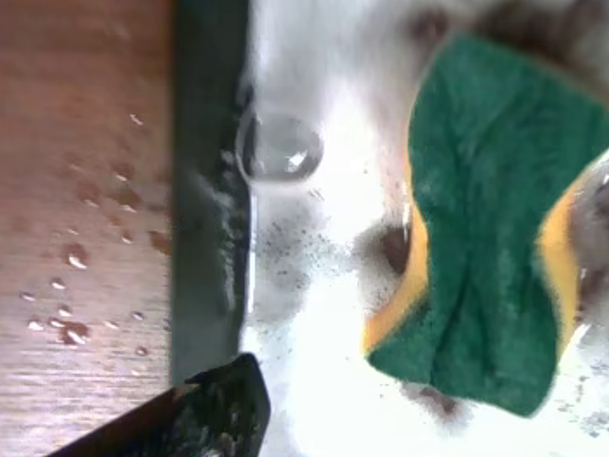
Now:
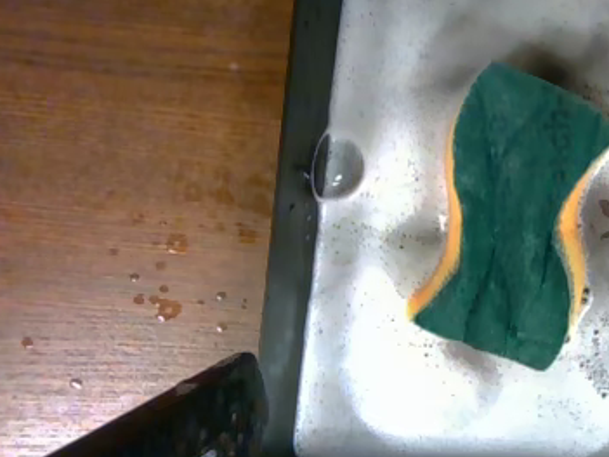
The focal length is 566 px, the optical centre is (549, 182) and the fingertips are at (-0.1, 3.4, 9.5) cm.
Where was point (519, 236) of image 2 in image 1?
[493, 260]
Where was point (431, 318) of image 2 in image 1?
[390, 358]
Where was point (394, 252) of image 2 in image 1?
[348, 268]
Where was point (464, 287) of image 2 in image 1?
[432, 320]
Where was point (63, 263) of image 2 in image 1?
out of view
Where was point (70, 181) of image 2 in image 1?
out of view
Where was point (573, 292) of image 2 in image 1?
[560, 318]
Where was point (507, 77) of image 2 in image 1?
[477, 55]
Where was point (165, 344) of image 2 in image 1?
[74, 373]
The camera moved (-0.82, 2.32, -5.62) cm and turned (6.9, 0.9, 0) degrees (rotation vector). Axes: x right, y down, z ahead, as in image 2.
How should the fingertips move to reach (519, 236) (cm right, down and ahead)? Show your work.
In image 1: (493, 260)
Lens distortion: small
Corrected for the turn = (493, 260) rotated by (-6.9, -0.9, 0) degrees = (483, 331)
Disparity in y = 331 − 236 = 95 px
Pixels from centre = 331 − 182 = 149 px
Depth = (focal length × move down − pixels from centre × move ahead) / disparity = (566 × 2.32 − 149 × (-5.62)) / 95 = (1313.12 − (-837.38)) / 95 = 2150.5 / 95 = 22.6 cm
Right of the camera = (x − centre x) × depth / focal length = (519 − 549) × 22.6 / 566 = -1.2 cm
Down from the camera = (y − centre y) × depth / focal length = (236 − 182) × 22.6 / 566 = 2.2 cm
Offset = (right, down, depth) − fingertips = (-1.2, 2.2, 22.6) − (-0.1, 3.4, 9.5) = (-1.1, -1.2, 13.1) cm
Would closing now pinch that exact spot? no
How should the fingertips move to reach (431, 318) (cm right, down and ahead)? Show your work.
In image 1: (390, 358)
Lens distortion: small
Corrected for the turn = (390, 358) rotated by (-6.9, -0.9, 0) degrees = (373, 437)
Disparity in y = 437 − 318 = 119 px
Pixels from centre = 437 − 182 = 255 px
Depth = (focal length × move down − pixels from centre × move ahead) / disparity = (566 × 2.32 − 255 × (-5.62)) / 119 = (1313.12 − (-1433.1)) / 119 = 2746.22 / 119 = 23.1 cm
Right of the camera = (x − centre x) × depth / focal length = (431 − 549) × 23.1 / 566 = -4.8 cm
Down from the camera = (y − centre y) × depth / focal length = (318 − 182) × 23.1 / 566 = 5.6 cm
Offset = (right, down, depth) − fingertips = (-4.8, 5.6, 23.1) − (-0.1, 3.4, 9.5) = (-4.7, 2.2, 13.6) cm
Would closing now pinch that exact spot? no
